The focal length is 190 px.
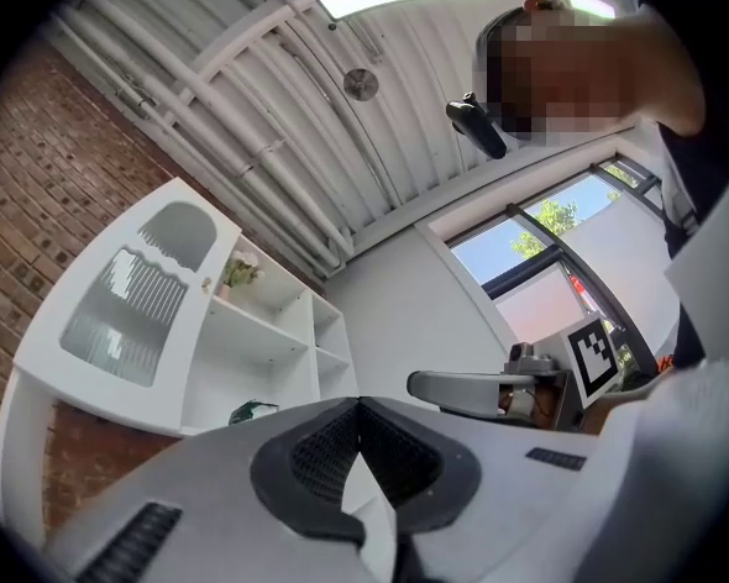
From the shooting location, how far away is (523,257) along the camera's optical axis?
143.0 cm

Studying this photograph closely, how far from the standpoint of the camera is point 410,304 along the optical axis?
140.9 cm

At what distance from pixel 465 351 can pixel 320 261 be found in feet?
4.62

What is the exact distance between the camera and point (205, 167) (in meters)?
0.90

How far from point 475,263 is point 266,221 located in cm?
187.8

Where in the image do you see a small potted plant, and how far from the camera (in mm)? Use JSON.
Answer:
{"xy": [237, 274], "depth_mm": 613}

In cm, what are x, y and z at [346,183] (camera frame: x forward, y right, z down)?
(166.4, -16.7, -104.7)

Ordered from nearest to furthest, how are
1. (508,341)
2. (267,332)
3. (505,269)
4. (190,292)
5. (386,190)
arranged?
1. (190,292)
2. (267,332)
3. (508,341)
4. (505,269)
5. (386,190)

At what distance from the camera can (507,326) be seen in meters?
0.98

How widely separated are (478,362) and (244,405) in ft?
3.85

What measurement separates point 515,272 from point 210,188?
2.47 m

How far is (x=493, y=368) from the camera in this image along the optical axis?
0.91 meters

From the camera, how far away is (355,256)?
2072mm

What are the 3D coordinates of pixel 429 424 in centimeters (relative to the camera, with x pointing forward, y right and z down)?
(6.7, 2.8, 5.7)

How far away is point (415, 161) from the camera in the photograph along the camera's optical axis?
5.315ft

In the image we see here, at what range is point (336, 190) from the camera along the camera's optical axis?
168.0 cm

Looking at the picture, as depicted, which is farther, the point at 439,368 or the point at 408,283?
the point at 408,283

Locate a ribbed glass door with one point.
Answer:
[130,311]
